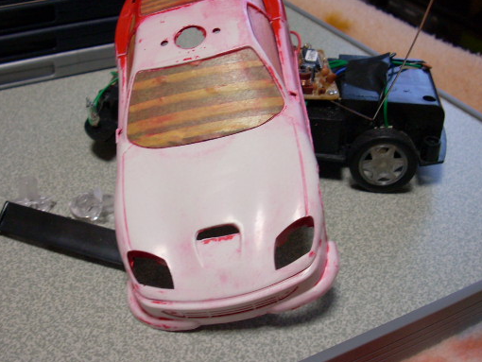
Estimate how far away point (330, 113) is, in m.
0.268
